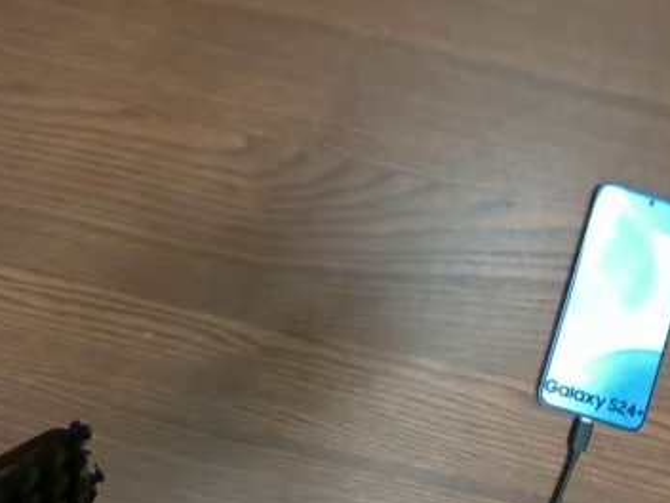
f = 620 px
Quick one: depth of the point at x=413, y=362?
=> 41.8 centimetres.
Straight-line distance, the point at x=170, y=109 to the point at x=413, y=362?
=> 23.9 centimetres.
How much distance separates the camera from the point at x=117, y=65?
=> 43.3 centimetres.
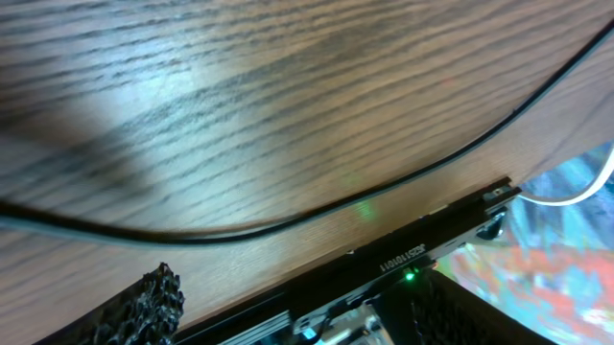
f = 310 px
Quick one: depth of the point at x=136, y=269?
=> 13.0 centimetres.
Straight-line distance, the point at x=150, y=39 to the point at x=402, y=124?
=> 10.6 centimetres.
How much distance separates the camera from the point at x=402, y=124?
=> 13.8 centimetres.
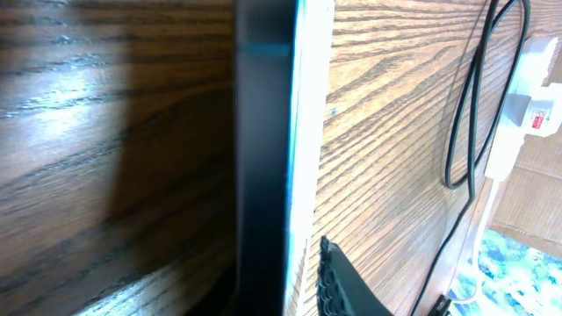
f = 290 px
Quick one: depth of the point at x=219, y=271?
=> 10.4 centimetres.
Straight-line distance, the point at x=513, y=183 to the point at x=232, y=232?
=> 91.4 centimetres.
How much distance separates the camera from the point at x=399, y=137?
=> 17.4 centimetres.
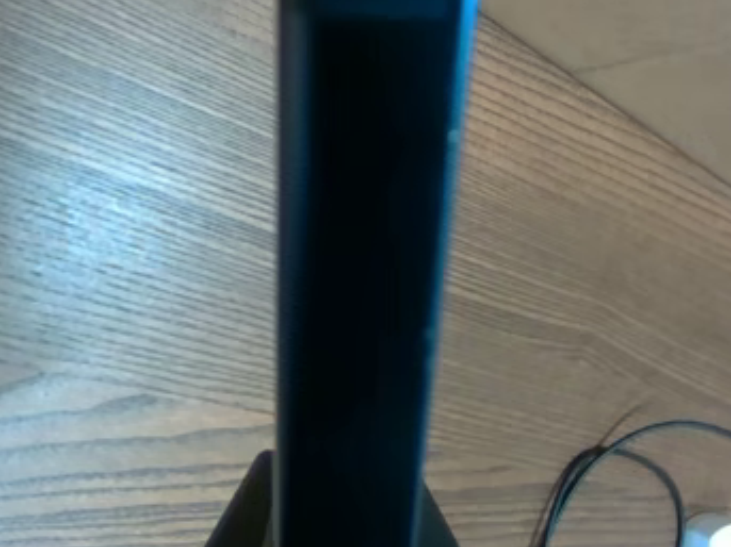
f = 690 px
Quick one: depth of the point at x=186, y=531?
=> 33.9 centimetres.
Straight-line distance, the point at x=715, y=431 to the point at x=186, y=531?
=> 47.2 centimetres.
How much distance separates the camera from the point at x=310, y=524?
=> 5.8 centimetres.
